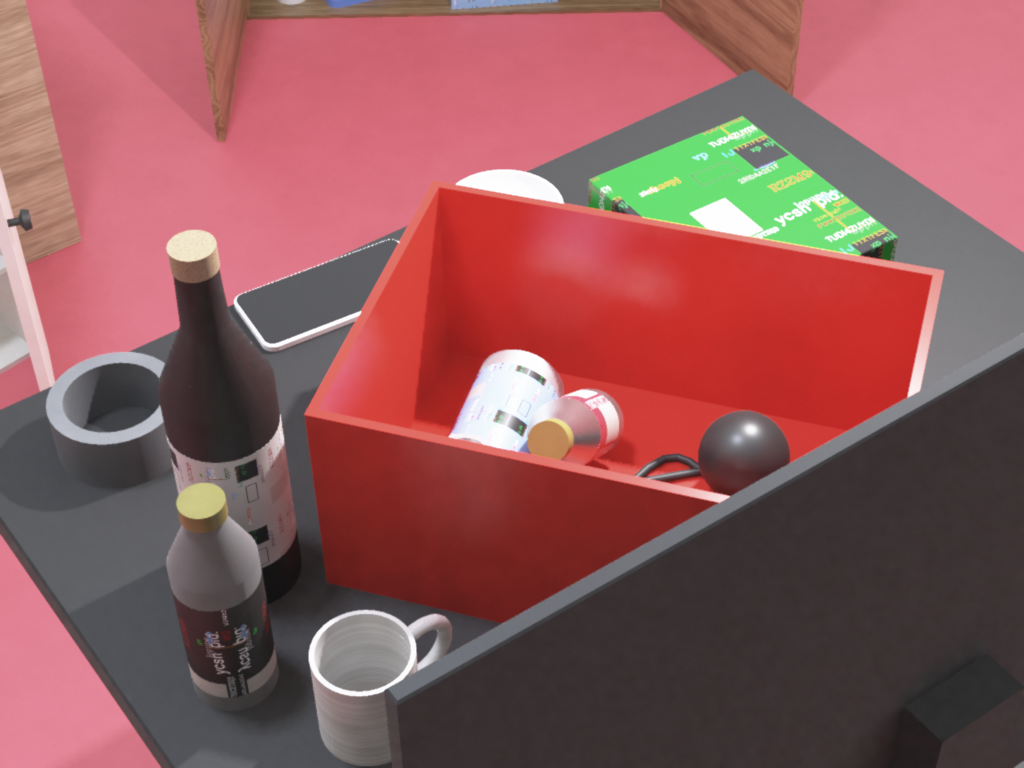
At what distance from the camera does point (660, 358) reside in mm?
1377

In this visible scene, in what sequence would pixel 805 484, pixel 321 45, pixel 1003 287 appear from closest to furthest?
1. pixel 805 484
2. pixel 1003 287
3. pixel 321 45

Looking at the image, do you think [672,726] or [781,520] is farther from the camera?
[672,726]

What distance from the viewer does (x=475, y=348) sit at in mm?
1430

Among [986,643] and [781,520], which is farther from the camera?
[986,643]

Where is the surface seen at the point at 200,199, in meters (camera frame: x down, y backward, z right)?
(-0.297, -2.850, -0.501)

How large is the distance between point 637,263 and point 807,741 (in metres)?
0.572

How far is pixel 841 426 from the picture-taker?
136.9cm

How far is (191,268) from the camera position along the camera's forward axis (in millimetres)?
1067

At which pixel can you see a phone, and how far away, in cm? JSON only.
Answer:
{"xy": [314, 298], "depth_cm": 148.3}

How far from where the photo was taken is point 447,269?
1380 millimetres

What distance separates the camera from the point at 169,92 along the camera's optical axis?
10.066ft

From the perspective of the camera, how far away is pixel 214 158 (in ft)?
9.609

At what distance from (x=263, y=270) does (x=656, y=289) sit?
147.7 cm

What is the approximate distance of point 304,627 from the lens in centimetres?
124.2

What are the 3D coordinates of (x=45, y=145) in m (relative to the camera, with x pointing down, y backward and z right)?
(-0.354, -2.630, -0.692)

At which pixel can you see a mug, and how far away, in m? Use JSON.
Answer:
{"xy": [364, 666], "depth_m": 1.191}

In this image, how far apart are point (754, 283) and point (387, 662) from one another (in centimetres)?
38.5

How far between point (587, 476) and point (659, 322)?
26.9cm
